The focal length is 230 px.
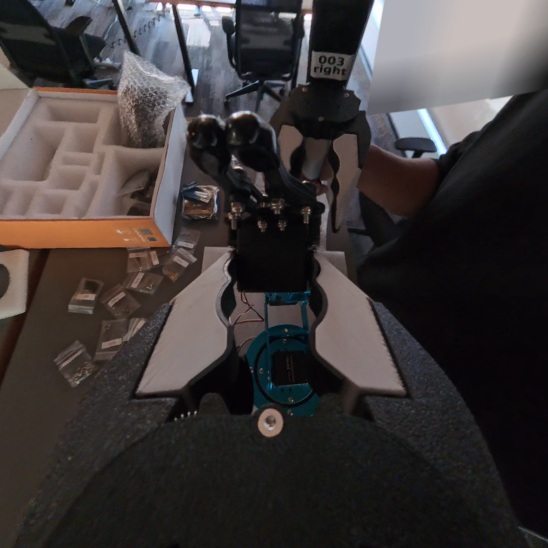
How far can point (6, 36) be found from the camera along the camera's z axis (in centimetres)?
152.6

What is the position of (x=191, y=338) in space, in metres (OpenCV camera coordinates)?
(-0.027, 0.022, 0.076)

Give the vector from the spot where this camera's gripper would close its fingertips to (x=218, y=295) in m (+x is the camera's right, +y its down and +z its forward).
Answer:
(-0.023, 0.023, -0.057)

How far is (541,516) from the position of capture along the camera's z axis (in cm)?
21.8

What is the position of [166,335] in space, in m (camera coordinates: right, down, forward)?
(-0.036, 0.021, 0.078)

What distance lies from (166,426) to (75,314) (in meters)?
0.456

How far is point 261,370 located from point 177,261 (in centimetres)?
25.7

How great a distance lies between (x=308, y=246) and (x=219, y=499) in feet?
0.334

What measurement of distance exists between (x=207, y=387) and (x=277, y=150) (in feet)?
0.253

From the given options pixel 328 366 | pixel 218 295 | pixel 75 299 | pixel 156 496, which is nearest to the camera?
pixel 156 496

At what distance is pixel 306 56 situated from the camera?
9.234ft

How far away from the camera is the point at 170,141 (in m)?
0.447

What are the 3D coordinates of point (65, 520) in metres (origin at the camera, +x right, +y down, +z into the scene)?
(-0.035, 0.042, 0.039)

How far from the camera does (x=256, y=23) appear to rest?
5.756ft

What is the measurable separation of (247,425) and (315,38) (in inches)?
10.92

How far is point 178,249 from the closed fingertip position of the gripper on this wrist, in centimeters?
34.8

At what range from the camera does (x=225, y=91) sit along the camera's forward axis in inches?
92.98

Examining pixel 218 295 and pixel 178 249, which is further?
pixel 178 249

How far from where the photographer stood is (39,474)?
11.93 inches

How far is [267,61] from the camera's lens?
184.5 cm

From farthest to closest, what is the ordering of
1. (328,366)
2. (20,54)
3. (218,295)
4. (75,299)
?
1. (20,54)
2. (75,299)
3. (218,295)
4. (328,366)

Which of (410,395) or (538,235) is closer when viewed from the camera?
(410,395)

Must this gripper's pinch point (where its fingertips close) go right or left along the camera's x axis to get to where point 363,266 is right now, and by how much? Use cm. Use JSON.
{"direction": "right", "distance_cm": 18.4}

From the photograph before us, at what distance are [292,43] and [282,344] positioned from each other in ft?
7.794

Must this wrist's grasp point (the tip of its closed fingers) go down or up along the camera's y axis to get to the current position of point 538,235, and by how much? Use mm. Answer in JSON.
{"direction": "up", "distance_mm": 21}

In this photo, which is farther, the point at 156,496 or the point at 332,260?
the point at 332,260

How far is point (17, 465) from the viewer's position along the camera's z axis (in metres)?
0.305
